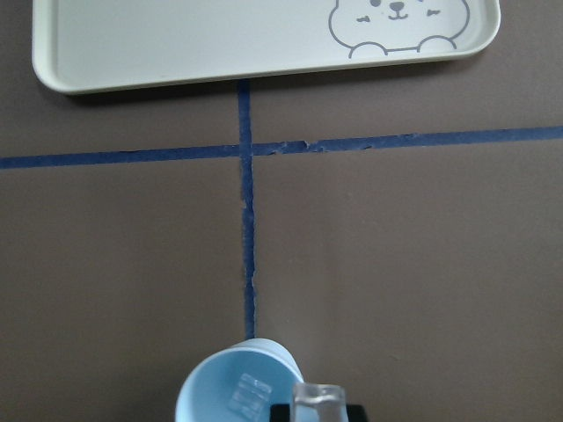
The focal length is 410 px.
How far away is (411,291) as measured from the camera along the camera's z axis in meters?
0.307

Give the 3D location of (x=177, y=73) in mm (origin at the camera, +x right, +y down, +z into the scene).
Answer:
(-87, -113, 337)

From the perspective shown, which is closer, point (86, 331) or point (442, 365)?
point (442, 365)

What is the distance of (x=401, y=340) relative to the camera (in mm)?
303

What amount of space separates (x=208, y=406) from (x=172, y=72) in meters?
0.258

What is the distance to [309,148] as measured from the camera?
324 millimetres

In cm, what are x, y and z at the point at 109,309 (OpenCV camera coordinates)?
(-13.7, 7.8, 32.1)

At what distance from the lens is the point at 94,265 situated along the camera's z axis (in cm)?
32.6

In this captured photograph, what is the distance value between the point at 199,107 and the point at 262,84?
5.5cm

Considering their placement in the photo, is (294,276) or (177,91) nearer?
(294,276)

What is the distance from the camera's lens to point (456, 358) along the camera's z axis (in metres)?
0.299

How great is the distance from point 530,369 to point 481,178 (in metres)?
0.144

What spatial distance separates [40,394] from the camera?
31.7 centimetres

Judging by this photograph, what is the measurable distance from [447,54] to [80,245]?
0.327 m

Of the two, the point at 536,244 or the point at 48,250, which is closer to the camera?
the point at 536,244

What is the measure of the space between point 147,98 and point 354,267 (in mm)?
219

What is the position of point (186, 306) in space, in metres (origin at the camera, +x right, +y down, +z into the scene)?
(-0.075, 0.075, 0.317)

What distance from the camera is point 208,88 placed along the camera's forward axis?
13.24 inches

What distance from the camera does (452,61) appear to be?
324 millimetres

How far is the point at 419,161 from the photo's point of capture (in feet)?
1.040

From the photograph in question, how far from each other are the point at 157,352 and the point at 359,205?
0.633ft
